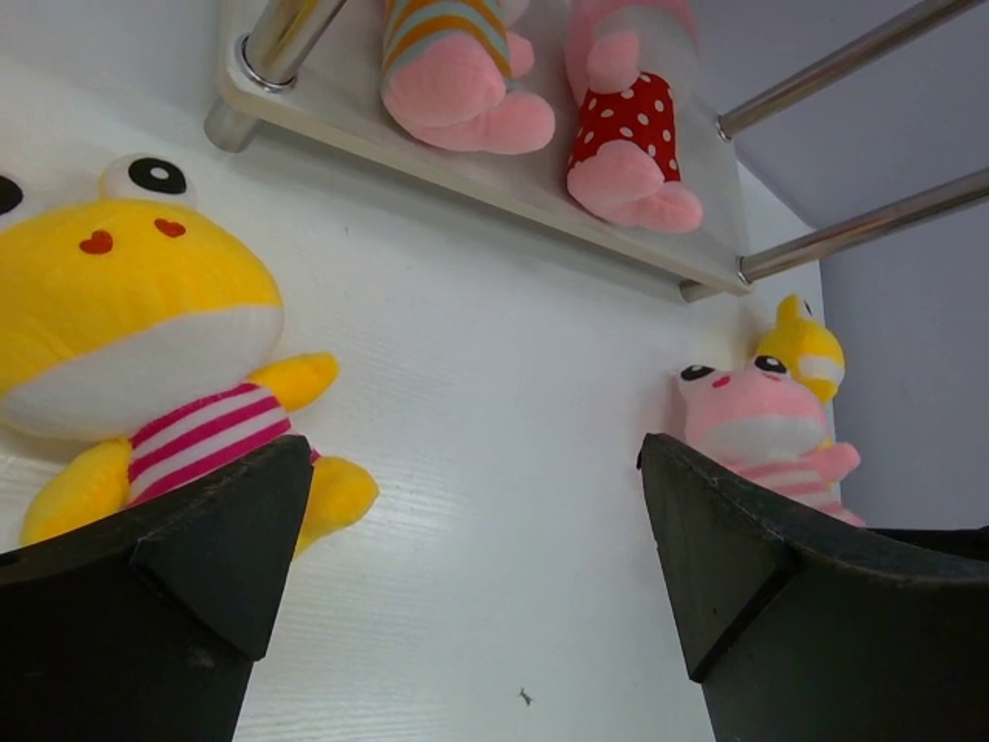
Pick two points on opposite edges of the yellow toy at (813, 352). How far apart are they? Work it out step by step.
Physical span ≈ 8.3 cm
Edge pixels: (776, 325), (842, 373)
Span in the image = √((842 - 776)² + (373 - 325)²) = 82 px
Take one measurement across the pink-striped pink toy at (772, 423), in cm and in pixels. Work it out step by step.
Physical span ≈ 15.4 cm
Edge pixels: (680, 378), (856, 465)
Span in the image = √((856 - 680)² + (465 - 378)²) = 196 px
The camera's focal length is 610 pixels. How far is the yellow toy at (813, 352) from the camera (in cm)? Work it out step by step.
Depth = focal length × physical span / span in the image = 610 × 8.3 / 82 = 61.7 cm
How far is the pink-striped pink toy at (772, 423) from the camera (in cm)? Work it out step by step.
Depth = focal length × physical span / span in the image = 610 × 15.4 / 196 = 47.9 cm
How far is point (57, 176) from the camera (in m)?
0.280
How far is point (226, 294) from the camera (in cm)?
23.9
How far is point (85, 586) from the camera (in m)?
0.069
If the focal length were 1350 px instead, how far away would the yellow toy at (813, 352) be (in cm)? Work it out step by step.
Depth = focal length × physical span / span in the image = 1350 × 8.3 / 82 = 136.6 cm
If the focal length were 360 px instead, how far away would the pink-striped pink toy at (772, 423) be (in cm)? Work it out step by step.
Depth = focal length × physical span / span in the image = 360 × 15.4 / 196 = 28.3 cm
